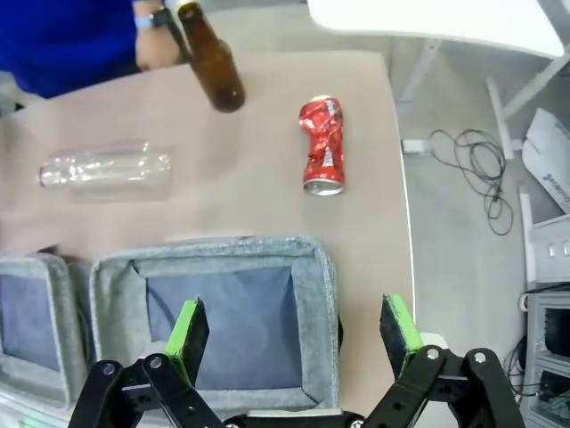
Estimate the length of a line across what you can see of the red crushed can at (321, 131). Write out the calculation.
Physical size ~ 13.1 cm
Edges: (320, 95), (323, 194)
Size in the image = sqrt((323 - 320)**2 + (194 - 95)**2) = 99 px
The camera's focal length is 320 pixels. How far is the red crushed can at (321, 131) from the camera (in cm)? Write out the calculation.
Depth = focal length * physical size / size in the image = 320 * 13.1 / 99 = 42.3 cm
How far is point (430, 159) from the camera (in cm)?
132.9
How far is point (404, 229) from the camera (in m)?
0.411
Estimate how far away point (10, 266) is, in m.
0.351
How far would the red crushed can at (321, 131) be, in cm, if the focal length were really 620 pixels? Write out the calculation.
Depth = focal length * physical size / size in the image = 620 * 13.1 / 99 = 82.0 cm
